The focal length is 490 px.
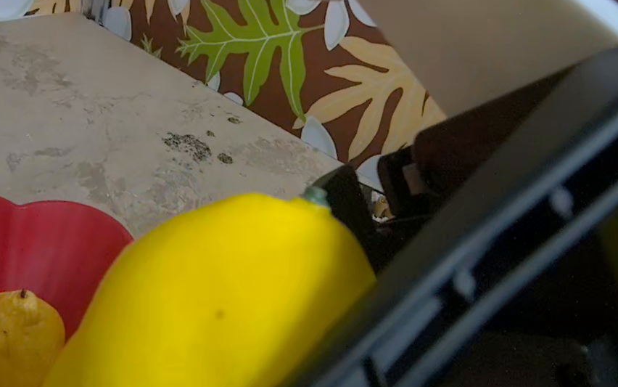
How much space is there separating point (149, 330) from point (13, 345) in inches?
8.39

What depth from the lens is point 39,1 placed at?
2.210 feet

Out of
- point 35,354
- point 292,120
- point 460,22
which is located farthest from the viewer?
point 292,120

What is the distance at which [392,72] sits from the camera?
66.5cm

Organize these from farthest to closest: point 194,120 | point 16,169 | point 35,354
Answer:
point 194,120 → point 16,169 → point 35,354

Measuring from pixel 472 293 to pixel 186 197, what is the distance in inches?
16.29

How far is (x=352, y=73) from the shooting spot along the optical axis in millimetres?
685

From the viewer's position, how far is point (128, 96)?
22.26 inches

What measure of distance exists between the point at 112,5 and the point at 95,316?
84.0 cm

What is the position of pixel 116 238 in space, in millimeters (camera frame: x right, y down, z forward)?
(-131, 29, 311)

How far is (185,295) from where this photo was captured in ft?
0.231

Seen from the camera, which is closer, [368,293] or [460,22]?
[368,293]

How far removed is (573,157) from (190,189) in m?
0.430

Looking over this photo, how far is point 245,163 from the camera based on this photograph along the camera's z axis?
0.554m

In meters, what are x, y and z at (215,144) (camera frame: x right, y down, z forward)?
(-0.113, -0.053, 0.557)

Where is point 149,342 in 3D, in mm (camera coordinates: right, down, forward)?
(-23, 20, 67)

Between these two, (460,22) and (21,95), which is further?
(21,95)

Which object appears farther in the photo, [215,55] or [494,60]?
[215,55]

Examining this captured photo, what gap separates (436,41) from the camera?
0.131m

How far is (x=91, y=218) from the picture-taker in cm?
31.4

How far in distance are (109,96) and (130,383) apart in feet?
1.792

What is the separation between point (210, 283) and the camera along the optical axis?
0.236 ft

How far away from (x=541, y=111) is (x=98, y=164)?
1.404ft
